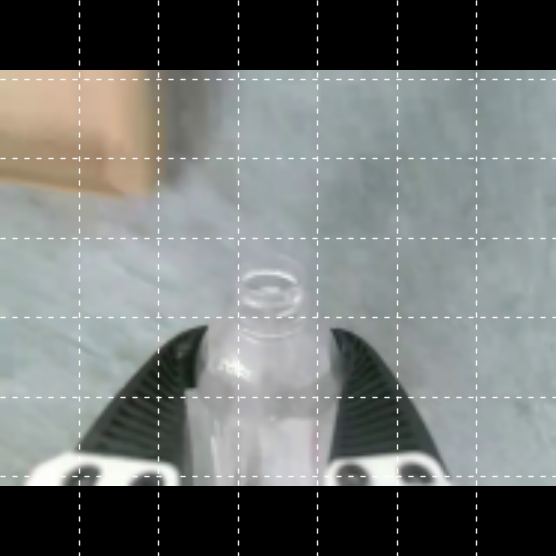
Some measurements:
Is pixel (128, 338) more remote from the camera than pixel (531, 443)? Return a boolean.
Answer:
false
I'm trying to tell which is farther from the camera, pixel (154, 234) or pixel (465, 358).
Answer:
pixel (465, 358)
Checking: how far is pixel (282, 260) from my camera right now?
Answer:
0.20 metres
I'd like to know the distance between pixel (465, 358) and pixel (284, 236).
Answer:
0.13 metres
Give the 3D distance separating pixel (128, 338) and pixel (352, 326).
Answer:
0.12 metres
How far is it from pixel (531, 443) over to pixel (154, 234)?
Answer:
0.26 metres
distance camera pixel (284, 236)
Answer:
0.20 metres
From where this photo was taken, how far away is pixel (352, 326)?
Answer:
0.22 metres
